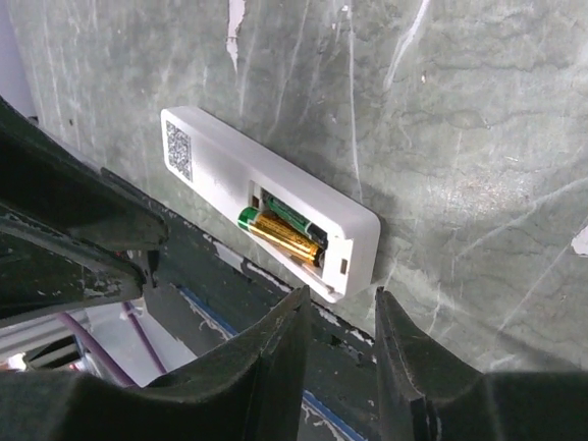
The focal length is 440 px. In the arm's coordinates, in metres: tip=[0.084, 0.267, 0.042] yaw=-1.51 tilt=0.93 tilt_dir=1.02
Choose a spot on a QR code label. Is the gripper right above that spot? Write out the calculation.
QR code label: at (177, 138)
Where the gripper would land: (402, 270)
Gap right in the image ≈ -0.134 m
Gap up in the image ≈ 0.037 m
Image right, in the arm's axes = (cos(yaw), sin(yaw)) = (cos(-1.51), sin(-1.51)) = (0.061, -0.998)
Image up, in the arm's axes = (-sin(yaw), cos(yaw)) = (0.998, 0.061)
Move = gap right * image right + gap up * image up = -0.134 * (0.061, -0.998) + 0.037 * (0.998, 0.061) = (0.029, 0.136) m
Target = tip + move = (0.084, 0.267) + (0.029, 0.136) = (0.113, 0.403) m
Length of the move = sqrt(0.029^2 + 0.136^2) = 0.139 m
Lined up (within 0.02 m)? 0.139 >= 0.02, so no
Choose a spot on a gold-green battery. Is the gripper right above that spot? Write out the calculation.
Gold-green battery: at (265, 224)
Where the gripper would land: (402, 270)
Gap right in the image ≈ -0.053 m
Gap up in the image ≈ 0.010 m
Image right, in the arm's axes = (cos(yaw), sin(yaw)) = (cos(-1.51), sin(-1.51)) = (0.061, -0.998)
Image up, in the arm's axes = (-sin(yaw), cos(yaw)) = (0.998, 0.061)
Move = gap right * image right + gap up * image up = -0.053 * (0.061, -0.998) + 0.010 * (0.998, 0.061) = (0.007, 0.054) m
Target = tip + move = (0.084, 0.267) + (0.007, 0.054) = (0.091, 0.321) m
Length of the move = sqrt(0.007^2 + 0.054^2) = 0.054 m
Lined up (within 0.02 m)? 0.054 >= 0.02, so no
